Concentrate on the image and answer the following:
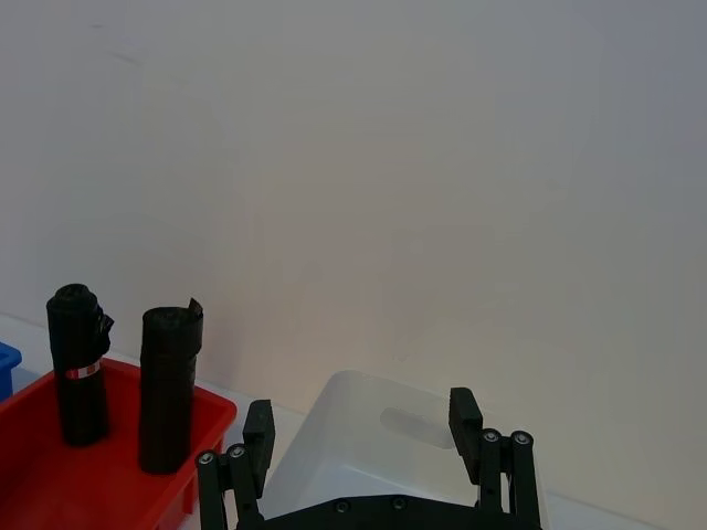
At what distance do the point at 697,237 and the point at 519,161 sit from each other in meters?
0.158

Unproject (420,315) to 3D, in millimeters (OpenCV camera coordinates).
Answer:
(70, 50, 442)

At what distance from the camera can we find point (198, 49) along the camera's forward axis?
401 millimetres

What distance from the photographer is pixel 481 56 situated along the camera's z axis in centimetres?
35.0

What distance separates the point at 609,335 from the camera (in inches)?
15.89

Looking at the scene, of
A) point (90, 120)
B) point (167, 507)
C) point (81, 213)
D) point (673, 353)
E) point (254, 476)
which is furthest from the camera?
point (81, 213)

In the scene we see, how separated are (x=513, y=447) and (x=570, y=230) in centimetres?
29.7

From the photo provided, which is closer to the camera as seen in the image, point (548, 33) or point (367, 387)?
point (548, 33)

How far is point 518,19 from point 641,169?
0.510 feet

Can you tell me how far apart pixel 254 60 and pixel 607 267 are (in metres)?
0.367

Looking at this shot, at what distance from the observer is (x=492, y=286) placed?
41.4 cm

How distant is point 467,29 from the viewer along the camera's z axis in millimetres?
345

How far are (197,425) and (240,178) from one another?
245 millimetres

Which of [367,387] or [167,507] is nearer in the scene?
[167,507]

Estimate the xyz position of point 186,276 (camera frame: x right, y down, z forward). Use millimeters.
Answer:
(-186, 12, 490)

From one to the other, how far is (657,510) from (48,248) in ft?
2.459

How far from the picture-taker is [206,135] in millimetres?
428

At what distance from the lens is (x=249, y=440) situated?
0.470ft

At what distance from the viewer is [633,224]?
0.366 metres

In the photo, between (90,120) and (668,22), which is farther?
(90,120)

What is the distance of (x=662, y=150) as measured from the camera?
0.342 meters

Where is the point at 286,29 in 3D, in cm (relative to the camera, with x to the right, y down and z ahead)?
(-5.6, -20.7, 37.8)

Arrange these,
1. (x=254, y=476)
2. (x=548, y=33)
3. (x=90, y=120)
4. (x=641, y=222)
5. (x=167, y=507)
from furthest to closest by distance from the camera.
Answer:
(x=90, y=120), (x=641, y=222), (x=548, y=33), (x=167, y=507), (x=254, y=476)
